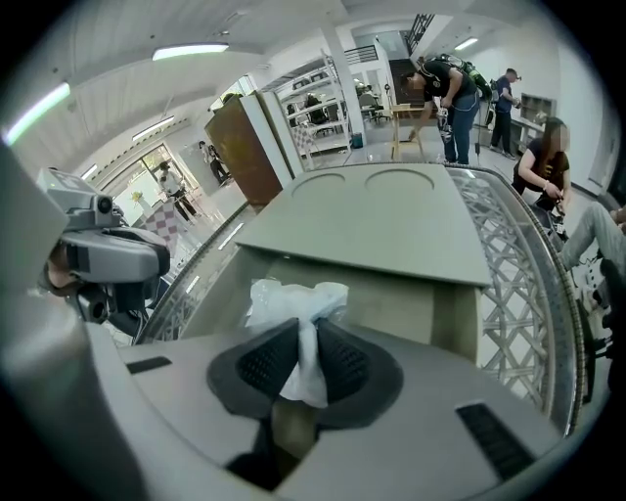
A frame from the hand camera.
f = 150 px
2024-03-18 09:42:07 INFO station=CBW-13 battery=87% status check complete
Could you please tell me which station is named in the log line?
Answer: CBW-13
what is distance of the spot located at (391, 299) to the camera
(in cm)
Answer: 11.1
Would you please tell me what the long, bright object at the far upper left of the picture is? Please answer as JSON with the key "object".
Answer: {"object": "ceiling light"}
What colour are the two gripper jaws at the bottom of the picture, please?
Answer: Black or dark grey
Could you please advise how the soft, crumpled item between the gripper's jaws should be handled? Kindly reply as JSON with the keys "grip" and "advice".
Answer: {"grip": "gentle but secure", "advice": "Keep the jaws closed just enough to hold it without tearing it, move slowly, and keep it from snagging on nearby edges."}
